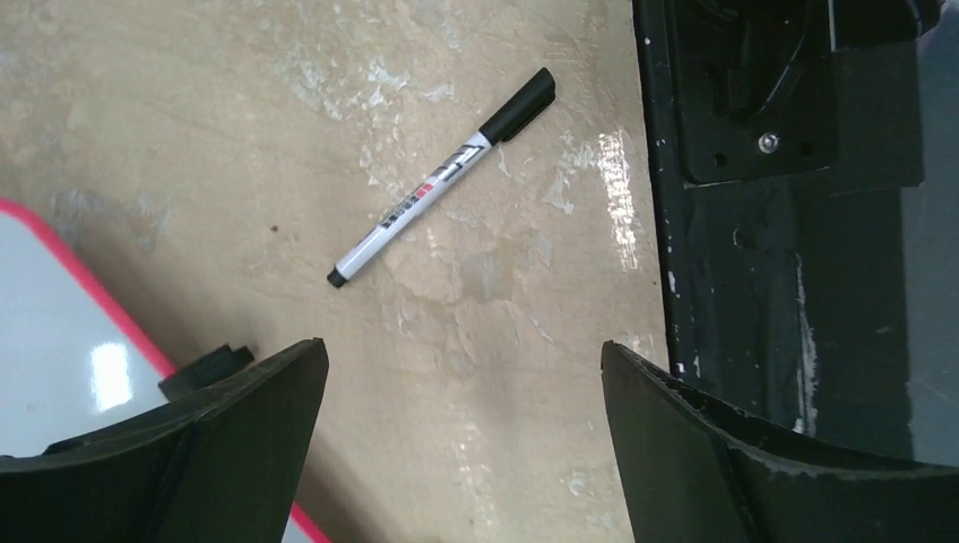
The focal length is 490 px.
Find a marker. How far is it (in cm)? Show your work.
Pixel: (435, 187)
Edge pixels: (334, 287), (553, 79)
Size in the image = √((553 − 334)² + (287 − 79)²) = 302 px
Physical size ≈ 14.1 cm
Depth = focal length × physical size / size in the image = 490 × 14.1 / 302 = 22.9 cm
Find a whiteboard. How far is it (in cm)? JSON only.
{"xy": [57, 328], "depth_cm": 19.7}
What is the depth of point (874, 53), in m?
0.224
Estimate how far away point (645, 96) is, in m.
0.232
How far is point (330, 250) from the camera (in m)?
0.238
